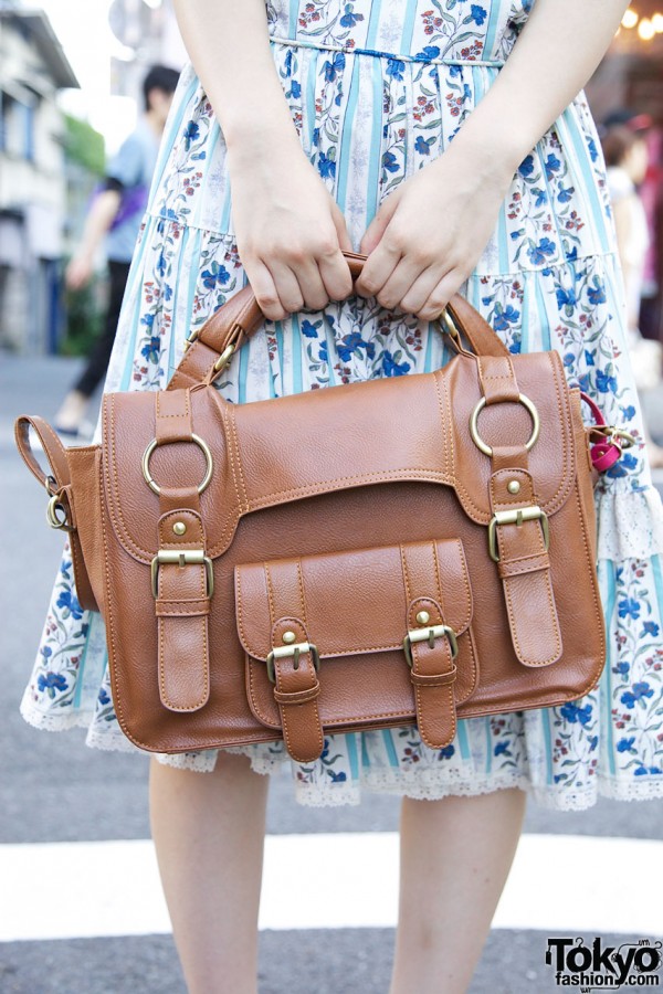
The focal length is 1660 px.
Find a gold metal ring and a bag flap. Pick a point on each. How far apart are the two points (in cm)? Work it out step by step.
Gold metal ring: pixel (156, 444), depth: about 115.7 cm
Bag flap: pixel (335, 445), depth: about 115.5 cm
Gap in the image plane: about 12.4 cm
Depth gap = 115.7 - 115.5 = 0.2 cm
Total distance = sqrt(gap in the image plane^2 + depth gap^2) = sqrt(12.4^2 + 0.2^2) = 12.4 cm
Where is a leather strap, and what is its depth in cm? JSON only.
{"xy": [252, 318], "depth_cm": 120.4}
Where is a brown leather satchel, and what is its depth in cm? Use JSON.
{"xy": [335, 548], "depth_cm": 116.5}
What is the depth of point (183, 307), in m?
1.252
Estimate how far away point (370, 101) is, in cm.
122.0
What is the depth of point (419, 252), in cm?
115.6
